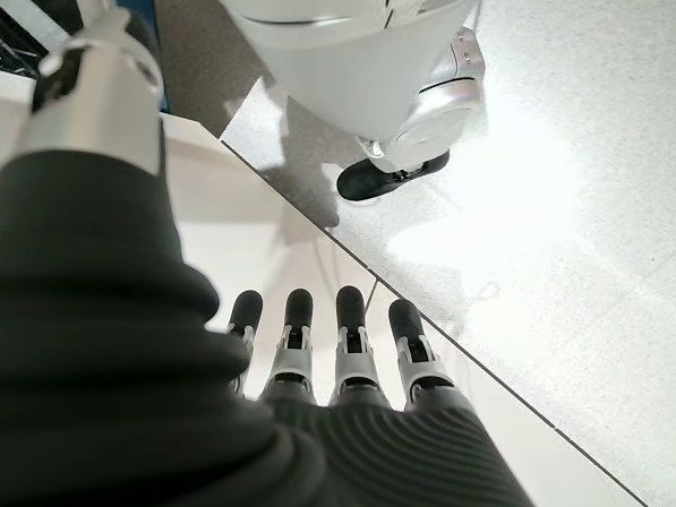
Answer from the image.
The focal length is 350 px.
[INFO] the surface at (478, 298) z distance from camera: 24.5 inches
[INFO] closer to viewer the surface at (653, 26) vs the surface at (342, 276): the surface at (342, 276)
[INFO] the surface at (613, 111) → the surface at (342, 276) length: 18.4 inches
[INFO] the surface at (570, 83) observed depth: 21.3 inches
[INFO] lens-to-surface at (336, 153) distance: 23.2 inches
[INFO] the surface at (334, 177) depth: 23.6 inches
